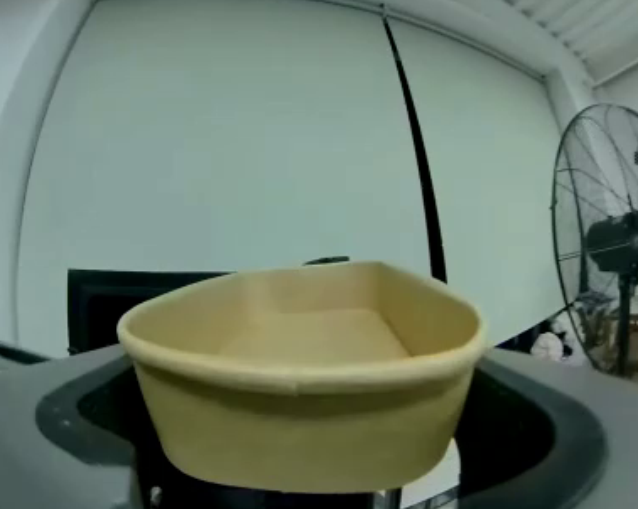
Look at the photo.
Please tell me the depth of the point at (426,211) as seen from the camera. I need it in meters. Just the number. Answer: 1.080
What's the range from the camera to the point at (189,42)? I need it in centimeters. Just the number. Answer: 88.1
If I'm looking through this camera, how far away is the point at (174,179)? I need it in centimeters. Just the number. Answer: 82.4
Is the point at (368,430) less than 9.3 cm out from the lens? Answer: Yes.
